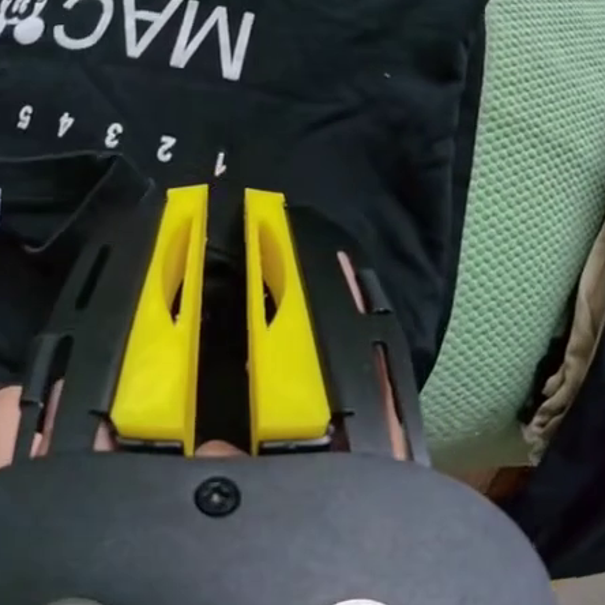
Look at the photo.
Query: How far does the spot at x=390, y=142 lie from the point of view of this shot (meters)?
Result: Somewhere near 0.199 meters.
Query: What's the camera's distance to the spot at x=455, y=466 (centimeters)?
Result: Maybe 33.2 centimeters.
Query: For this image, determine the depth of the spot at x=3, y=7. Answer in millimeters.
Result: Roughly 132 millimeters.
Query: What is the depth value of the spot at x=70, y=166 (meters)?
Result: It's 0.158 meters away.
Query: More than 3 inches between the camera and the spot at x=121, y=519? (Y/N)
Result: N
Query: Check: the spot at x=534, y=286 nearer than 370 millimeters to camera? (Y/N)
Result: Y
